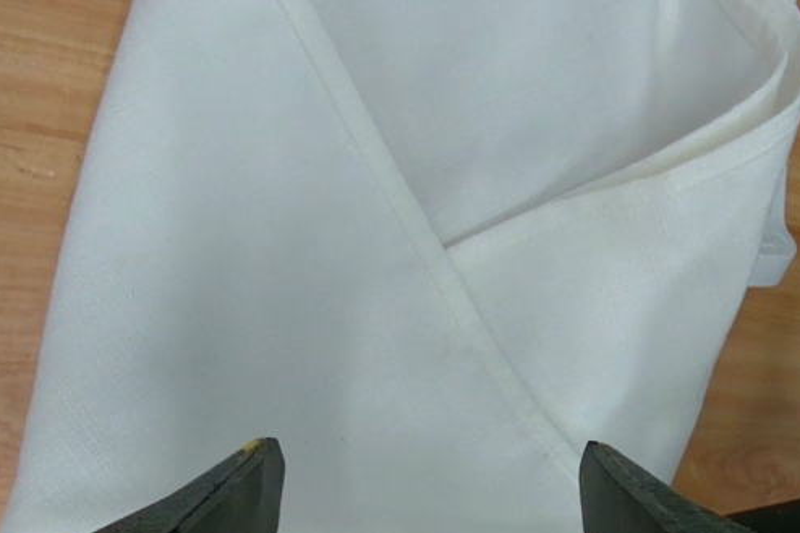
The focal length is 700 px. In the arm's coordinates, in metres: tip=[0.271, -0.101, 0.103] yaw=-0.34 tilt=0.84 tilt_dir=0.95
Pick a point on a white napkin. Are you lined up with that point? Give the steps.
White napkin: at (431, 180)
Going straight down, the gripper lands at: (355, 405)
Offset right in the image ≈ 0.026 m
Offset up in the image ≈ 0.075 m
Image right, in the arm's axes = (cos(yaw), sin(yaw)) = (cos(-0.34), sin(-0.34)) = (0.943, -0.333)
Image up, in the arm's axes = (-sin(yaw), cos(yaw)) = (0.333, 0.943)
Move = offset right * image right + offset up * image up = 0.026 * (0.943, -0.333) + 0.075 * (0.333, 0.943) = (0.049, 0.062) m
Goal = tip + move = (0.271, -0.101) + (0.049, 0.062) = (0.320, -0.039) m
Distance to move = sqrt(0.049^2 + 0.062^2) = 0.079 m
Lined up (within 0.02 m)? 0.079 >= 0.02, so no
